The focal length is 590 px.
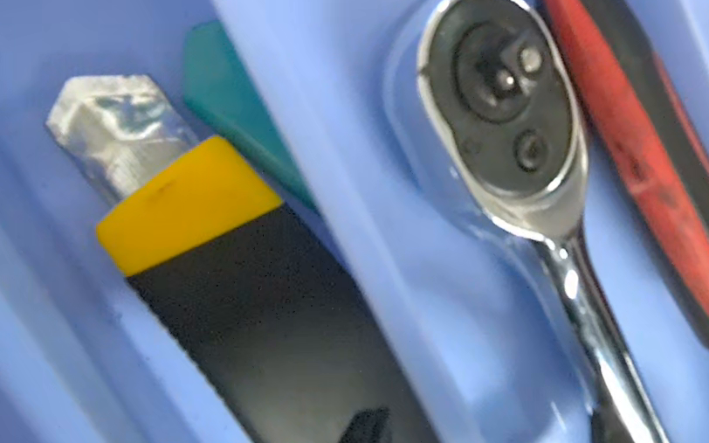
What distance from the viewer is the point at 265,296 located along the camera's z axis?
0.388ft

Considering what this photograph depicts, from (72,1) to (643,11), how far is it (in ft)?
0.38

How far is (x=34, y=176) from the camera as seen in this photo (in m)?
0.13

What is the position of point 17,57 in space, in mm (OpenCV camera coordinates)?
(-64, -31, 129)

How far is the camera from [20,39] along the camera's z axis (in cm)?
12.9

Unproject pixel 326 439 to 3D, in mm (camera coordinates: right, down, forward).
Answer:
(-3, 36, 118)

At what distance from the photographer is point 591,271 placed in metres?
0.09

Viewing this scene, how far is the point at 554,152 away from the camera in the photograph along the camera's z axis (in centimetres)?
8.1

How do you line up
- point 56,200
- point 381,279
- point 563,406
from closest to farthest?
1. point 381,279
2. point 563,406
3. point 56,200

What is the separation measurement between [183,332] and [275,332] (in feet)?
0.05

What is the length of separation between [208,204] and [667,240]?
83mm

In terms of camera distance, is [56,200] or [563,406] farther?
[56,200]

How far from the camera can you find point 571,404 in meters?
0.10

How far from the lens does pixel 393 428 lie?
12.0 cm

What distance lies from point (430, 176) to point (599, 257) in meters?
0.04

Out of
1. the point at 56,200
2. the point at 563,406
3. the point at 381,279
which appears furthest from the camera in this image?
the point at 56,200

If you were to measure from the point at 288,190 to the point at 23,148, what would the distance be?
52 mm

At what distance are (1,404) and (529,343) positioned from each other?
0.592 feet

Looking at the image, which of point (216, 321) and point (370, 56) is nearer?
point (370, 56)

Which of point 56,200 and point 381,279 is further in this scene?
point 56,200

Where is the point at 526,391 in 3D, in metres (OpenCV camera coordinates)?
(0.030, 0.026, 0.101)

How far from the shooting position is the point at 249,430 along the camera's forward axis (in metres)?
0.12

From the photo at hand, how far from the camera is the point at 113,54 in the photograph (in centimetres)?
13.4
